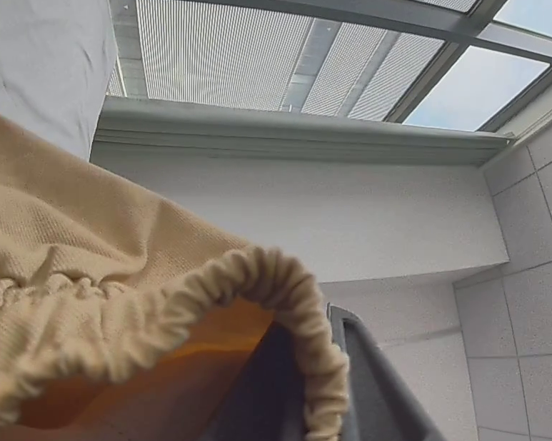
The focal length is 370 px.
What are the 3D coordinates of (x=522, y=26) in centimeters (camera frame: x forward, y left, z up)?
(153.5, -133.3, 97.6)

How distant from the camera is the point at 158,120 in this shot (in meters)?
1.825

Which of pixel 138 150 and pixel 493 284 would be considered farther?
pixel 493 284

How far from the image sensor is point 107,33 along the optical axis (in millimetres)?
1235

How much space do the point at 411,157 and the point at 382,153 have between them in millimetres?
265

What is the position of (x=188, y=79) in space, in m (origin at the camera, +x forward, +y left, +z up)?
(1.734, 0.450, 0.683)

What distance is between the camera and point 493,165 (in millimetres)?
2592

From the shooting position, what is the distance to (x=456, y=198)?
257.8 centimetres

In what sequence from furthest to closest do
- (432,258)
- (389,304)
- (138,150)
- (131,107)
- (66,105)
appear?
(389,304) → (432,258) → (138,150) → (131,107) → (66,105)

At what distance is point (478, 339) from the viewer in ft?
9.162

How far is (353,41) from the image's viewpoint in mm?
1553

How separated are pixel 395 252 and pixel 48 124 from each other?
6.787 ft

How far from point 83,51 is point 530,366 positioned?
3124mm

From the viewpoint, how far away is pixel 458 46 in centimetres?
158.8

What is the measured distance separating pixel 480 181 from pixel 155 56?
2.487 m

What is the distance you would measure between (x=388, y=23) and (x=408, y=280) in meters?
1.737

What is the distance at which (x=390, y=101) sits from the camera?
6.876 feet

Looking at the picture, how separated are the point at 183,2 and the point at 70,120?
0.656 meters

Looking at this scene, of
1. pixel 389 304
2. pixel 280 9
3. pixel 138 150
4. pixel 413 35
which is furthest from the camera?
pixel 389 304

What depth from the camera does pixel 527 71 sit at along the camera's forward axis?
1.884 m

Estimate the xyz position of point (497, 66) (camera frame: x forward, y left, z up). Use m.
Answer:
(1.833, -1.324, 0.858)

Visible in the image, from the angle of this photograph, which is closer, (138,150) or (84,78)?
(84,78)
